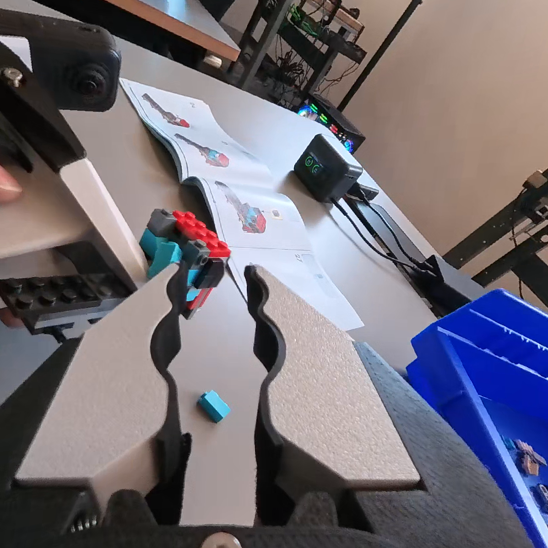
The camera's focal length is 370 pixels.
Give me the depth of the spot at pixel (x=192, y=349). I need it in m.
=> around 0.230 m
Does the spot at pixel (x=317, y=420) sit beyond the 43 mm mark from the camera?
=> yes
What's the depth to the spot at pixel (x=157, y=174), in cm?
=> around 34.7 cm
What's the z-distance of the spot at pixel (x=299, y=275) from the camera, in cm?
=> around 36.5 cm
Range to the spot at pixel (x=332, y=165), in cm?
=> around 51.0 cm
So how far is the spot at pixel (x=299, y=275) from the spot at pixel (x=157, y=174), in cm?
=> around 16.7 cm
